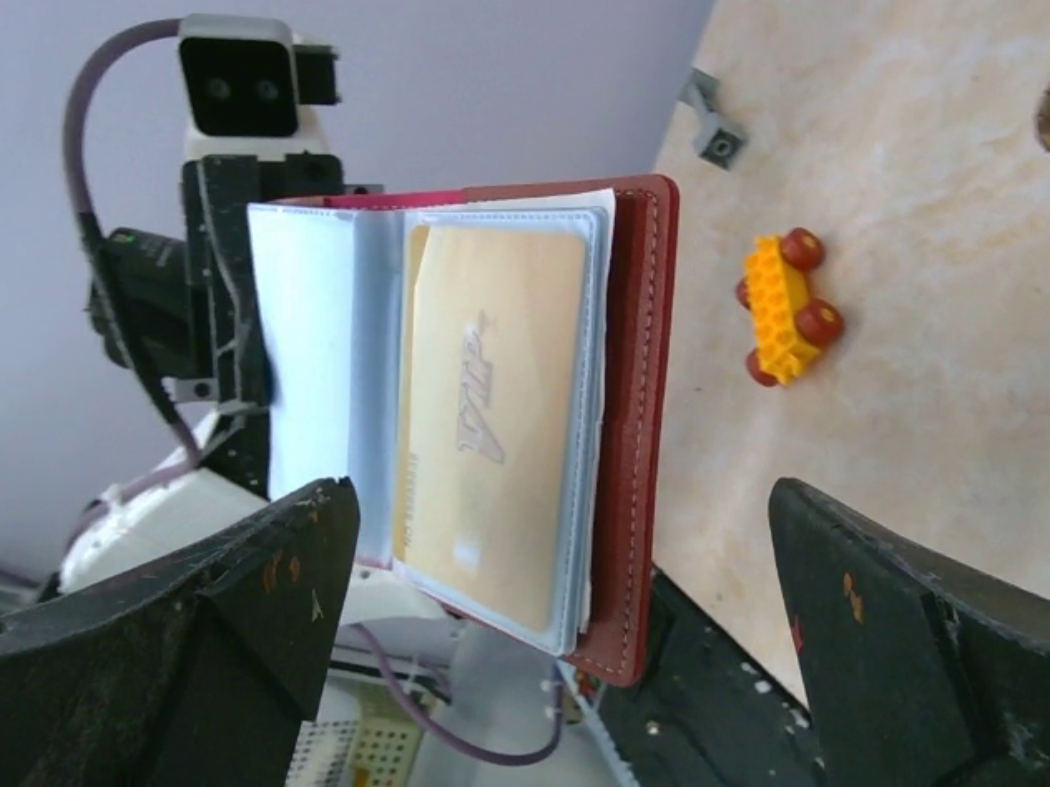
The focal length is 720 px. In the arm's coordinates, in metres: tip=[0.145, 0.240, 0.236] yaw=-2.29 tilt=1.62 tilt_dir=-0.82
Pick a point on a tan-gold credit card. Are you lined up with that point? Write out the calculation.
Tan-gold credit card: at (495, 309)
Where the gripper would land if lowered vertically: (557, 492)
Offset right in the image ≈ 0.014 m, after correcting for the viewing angle (in raw pixels, the point is left of the landing spot)
Offset up in the image ≈ 0.031 m
Image right, in the arm's axes = (cos(yaw), sin(yaw)) = (cos(-2.29), sin(-2.29)) = (-0.659, -0.752)
Image up, in the arm's axes = (-sin(yaw), cos(yaw)) = (0.752, -0.659)
Move = offset right × image right + offset up × image up = 0.014 × (-0.659, -0.752) + 0.031 × (0.752, -0.659) = (0.014, -0.031) m
Goal = tip + move = (0.145, 0.240) + (0.014, -0.031) = (0.159, 0.209) m
Length of the move = √(0.014² + (-0.031)²) = 0.034 m
Lined up (within 0.02 m)? 0.034 ≥ 0.02, so no
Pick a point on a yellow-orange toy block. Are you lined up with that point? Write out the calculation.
Yellow-orange toy block: at (780, 289)
Where the gripper would land if lowered vertically: (557, 492)
Offset right in the image ≈ -0.065 m, after correcting for the viewing angle (in raw pixels, the point is right of the landing spot)
Offset up in the image ≈ 0.276 m
Image right, in the arm's axes = (cos(yaw), sin(yaw)) = (cos(-2.29), sin(-2.29)) = (-0.659, -0.752)
Image up, in the arm's axes = (-sin(yaw), cos(yaw)) = (0.752, -0.659)
Move = offset right × image right + offset up × image up = -0.065 × (-0.659, -0.752) + 0.276 × (0.752, -0.659) = (0.250, -0.133) m
Goal = tip + move = (0.145, 0.240) + (0.250, -0.133) = (0.395, 0.107) m
Length of the move = √(0.250² + (-0.133)²) = 0.283 m
Lined up (within 0.02 m)? 0.283 ≥ 0.02, so no
